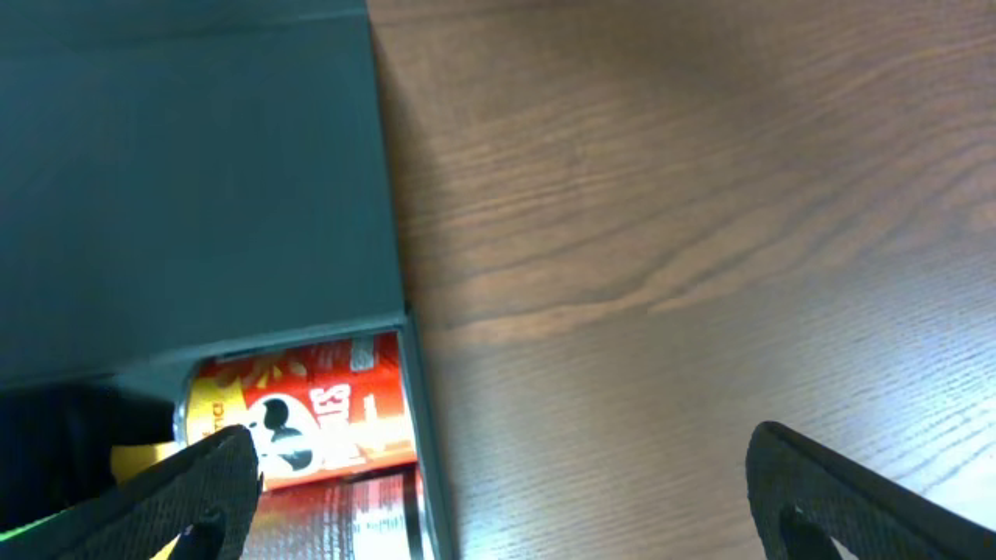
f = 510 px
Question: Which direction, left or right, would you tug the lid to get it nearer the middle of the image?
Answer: right

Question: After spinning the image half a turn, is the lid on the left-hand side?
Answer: no

